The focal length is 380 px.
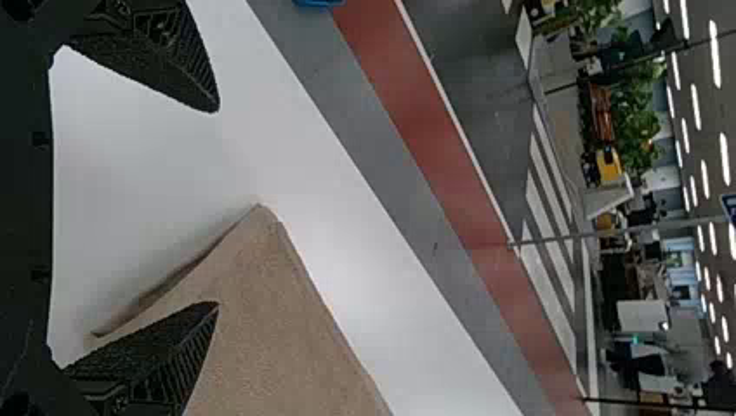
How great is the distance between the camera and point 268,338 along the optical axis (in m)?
0.312

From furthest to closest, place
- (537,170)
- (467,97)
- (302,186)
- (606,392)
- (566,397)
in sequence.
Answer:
1. (606,392)
2. (537,170)
3. (566,397)
4. (467,97)
5. (302,186)

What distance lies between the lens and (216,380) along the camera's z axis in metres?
0.271

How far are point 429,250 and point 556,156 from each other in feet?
15.928

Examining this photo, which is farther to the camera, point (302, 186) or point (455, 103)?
point (455, 103)

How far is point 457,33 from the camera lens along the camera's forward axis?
344.7 centimetres

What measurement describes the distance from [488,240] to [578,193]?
4.847 meters

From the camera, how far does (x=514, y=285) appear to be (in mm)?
3343

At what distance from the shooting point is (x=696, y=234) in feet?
24.109

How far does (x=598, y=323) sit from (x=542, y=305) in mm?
3185

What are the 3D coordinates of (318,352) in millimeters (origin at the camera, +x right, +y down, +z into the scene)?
(-47, 138, 353)

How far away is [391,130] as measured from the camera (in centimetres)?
216.8

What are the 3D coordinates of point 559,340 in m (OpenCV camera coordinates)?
(2.152, 1.509, 4.192)

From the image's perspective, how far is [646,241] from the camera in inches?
303.48

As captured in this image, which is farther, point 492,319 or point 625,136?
point 625,136

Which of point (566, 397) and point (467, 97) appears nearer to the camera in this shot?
point (467, 97)

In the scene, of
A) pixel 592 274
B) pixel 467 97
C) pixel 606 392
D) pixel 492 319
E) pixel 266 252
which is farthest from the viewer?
pixel 592 274

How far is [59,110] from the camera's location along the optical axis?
0.224 meters

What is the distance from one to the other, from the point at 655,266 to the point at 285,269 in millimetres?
9059

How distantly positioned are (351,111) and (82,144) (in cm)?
172.1

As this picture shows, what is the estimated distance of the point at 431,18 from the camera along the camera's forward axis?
2.996 m

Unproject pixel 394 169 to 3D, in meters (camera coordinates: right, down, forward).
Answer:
(0.150, -0.212, 2.125)

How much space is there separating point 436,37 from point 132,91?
10.198ft
